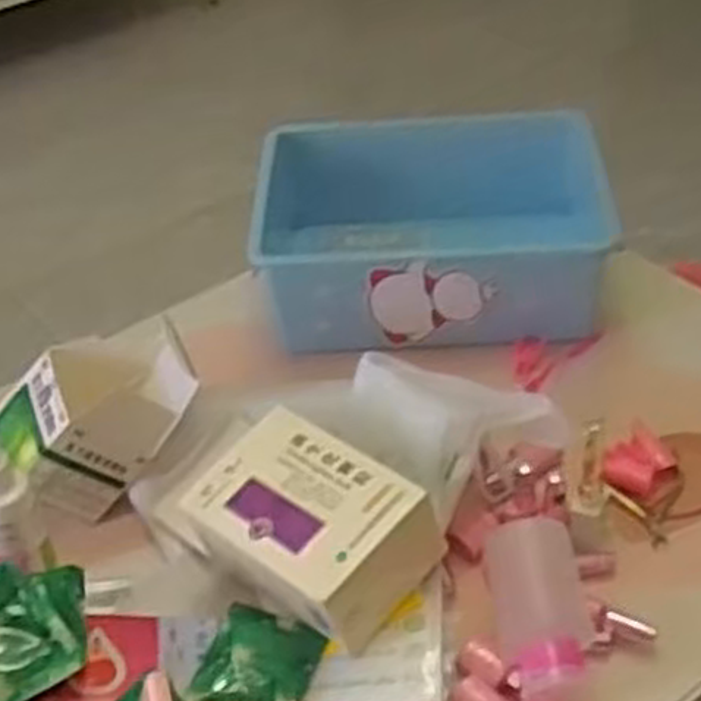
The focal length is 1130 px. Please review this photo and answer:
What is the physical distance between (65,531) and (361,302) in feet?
1.022

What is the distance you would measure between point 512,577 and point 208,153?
1481mm

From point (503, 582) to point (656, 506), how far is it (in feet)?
0.580

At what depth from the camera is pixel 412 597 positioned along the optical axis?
754 millimetres

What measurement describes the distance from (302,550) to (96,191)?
143.0 centimetres

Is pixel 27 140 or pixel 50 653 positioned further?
pixel 27 140

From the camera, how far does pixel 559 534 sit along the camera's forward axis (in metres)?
0.730

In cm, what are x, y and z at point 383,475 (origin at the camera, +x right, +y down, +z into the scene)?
(2.2, 8.2, 73.4)

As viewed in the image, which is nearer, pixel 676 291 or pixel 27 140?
pixel 676 291

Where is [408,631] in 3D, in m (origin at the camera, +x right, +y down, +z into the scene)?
(0.038, 0.186, 0.736)

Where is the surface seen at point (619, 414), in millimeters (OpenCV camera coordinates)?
(221, 52, 923)

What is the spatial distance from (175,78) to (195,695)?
222.9 cm

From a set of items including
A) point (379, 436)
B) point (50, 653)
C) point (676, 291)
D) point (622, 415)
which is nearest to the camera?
point (50, 653)

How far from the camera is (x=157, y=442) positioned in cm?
85.1

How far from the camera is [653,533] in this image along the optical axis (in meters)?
0.827

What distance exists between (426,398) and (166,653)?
0.865 feet

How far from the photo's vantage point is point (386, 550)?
2.325ft

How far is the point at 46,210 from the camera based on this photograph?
6.466 feet

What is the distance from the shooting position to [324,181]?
44.81 inches

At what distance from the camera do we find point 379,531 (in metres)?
0.703

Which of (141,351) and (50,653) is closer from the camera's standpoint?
(50,653)

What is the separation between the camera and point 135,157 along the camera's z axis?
209.0cm

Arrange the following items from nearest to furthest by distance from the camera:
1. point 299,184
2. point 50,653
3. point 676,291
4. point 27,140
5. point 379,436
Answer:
1. point 50,653
2. point 379,436
3. point 676,291
4. point 299,184
5. point 27,140
